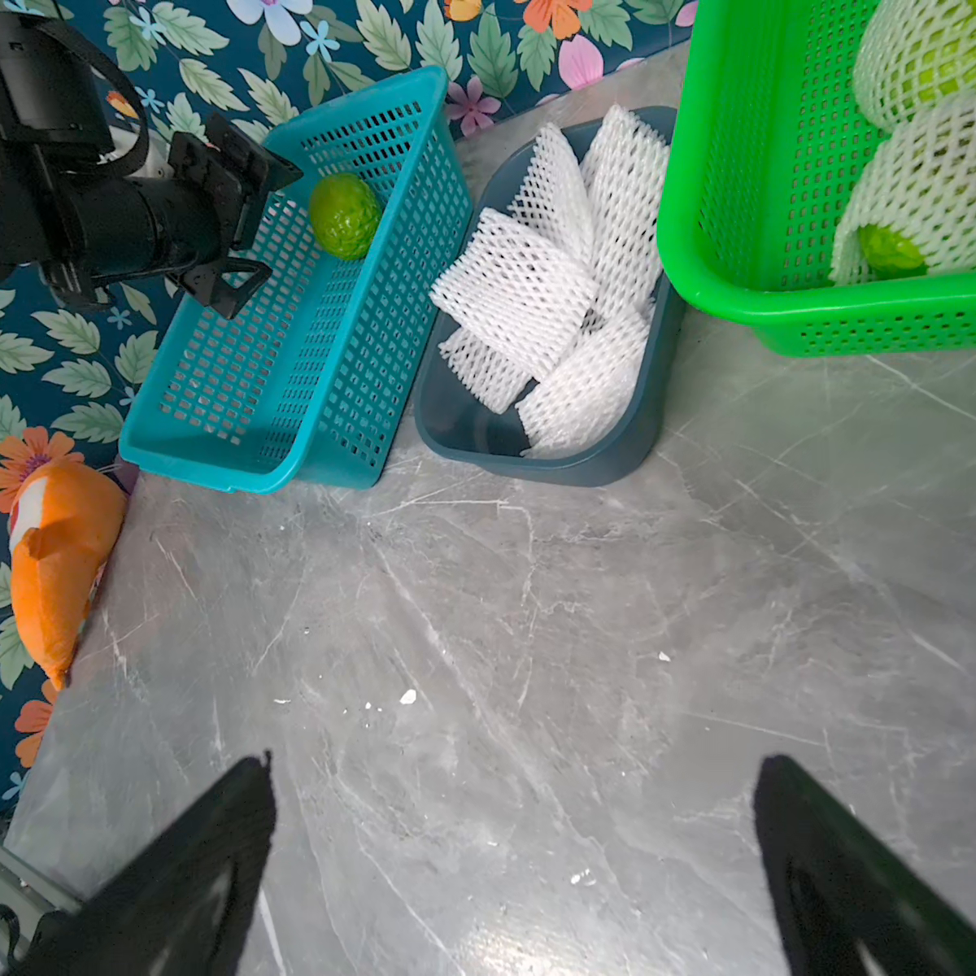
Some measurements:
What about the dark blue-grey tub seen at 538,465, within 370 mm of the jaw tips?
Options: No | Yes
Yes
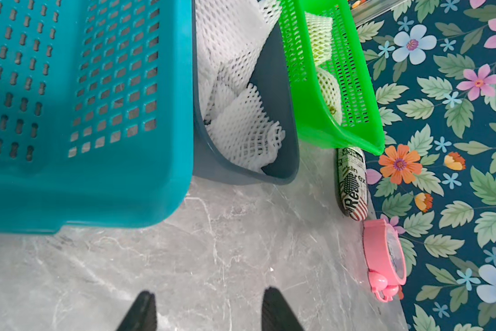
What about the grey bin seen at 283,80, within 500 mm of the jaw tips?
Options: Yes | No
Yes
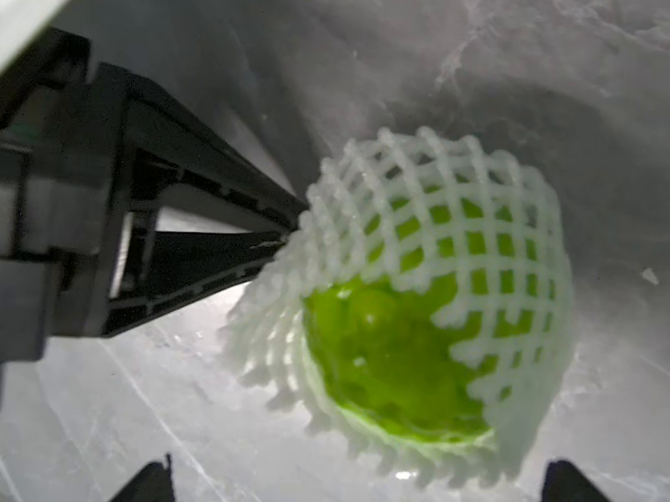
What about the custard apple seen at 383,358, within 18 mm of the jaw tips?
Options: Yes | No
No
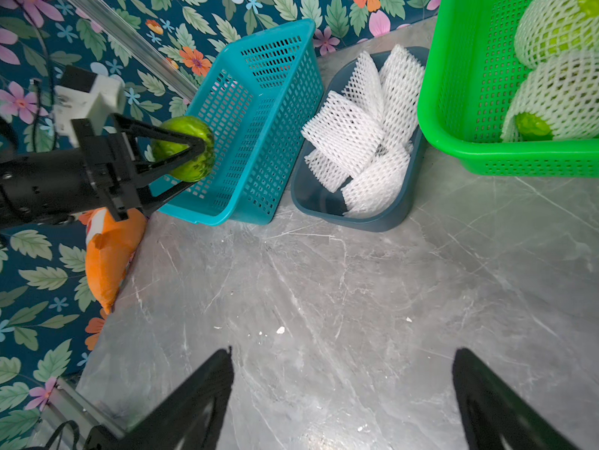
What about the dark blue tray seen at 314,198, within 200 mm of the jaw tips?
Options: No | Yes
No
